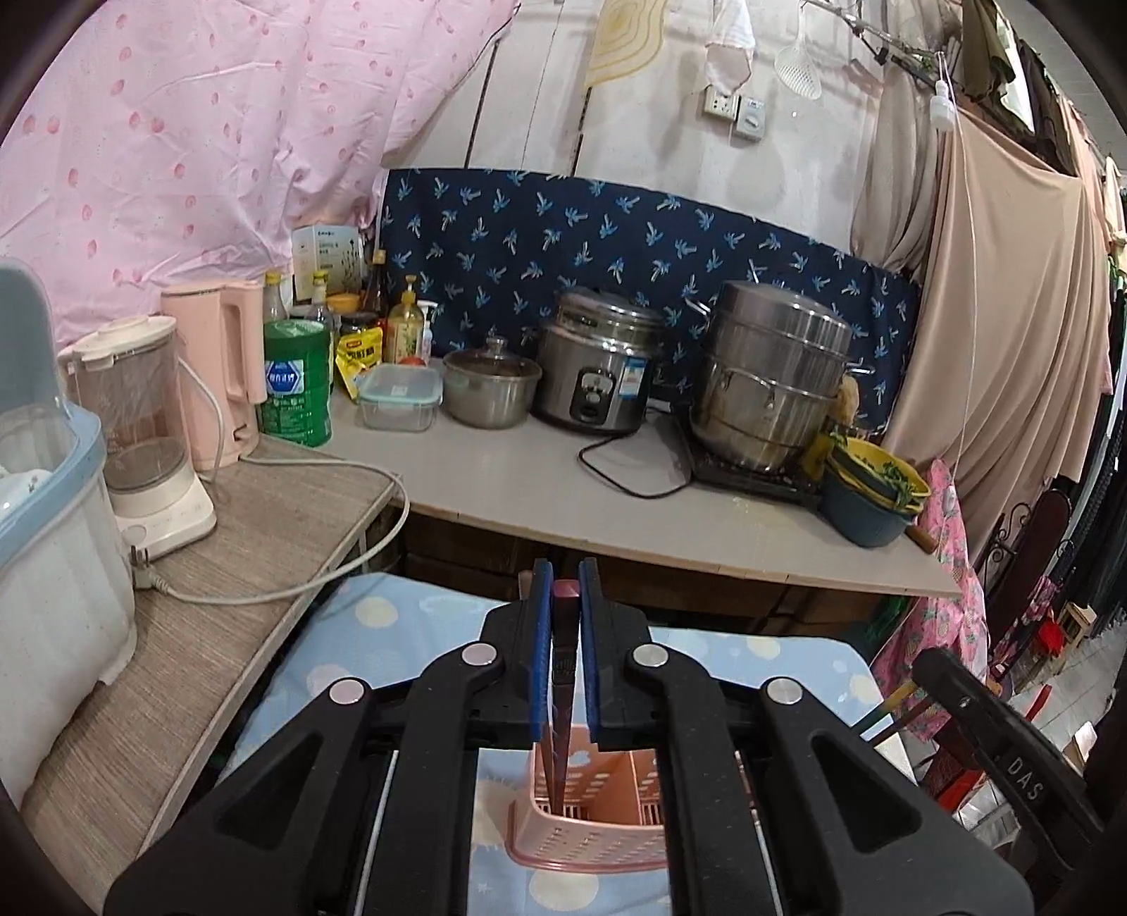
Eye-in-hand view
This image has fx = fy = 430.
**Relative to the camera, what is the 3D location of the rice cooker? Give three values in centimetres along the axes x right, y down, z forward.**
[6.4, -20.1, 76.0]

